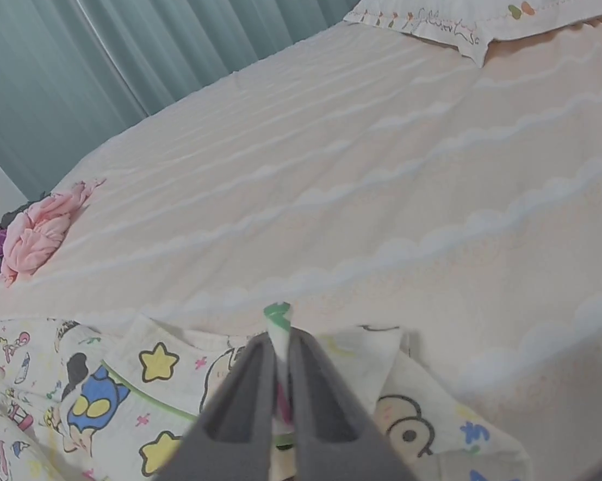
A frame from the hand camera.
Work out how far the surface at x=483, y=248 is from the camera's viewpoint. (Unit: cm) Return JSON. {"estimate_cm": 14.5}
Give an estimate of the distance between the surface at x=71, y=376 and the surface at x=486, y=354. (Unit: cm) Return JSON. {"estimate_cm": 26.7}
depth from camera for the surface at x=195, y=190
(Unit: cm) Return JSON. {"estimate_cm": 33.6}
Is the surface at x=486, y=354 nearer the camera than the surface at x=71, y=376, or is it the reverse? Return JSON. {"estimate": "surface at x=486, y=354"}
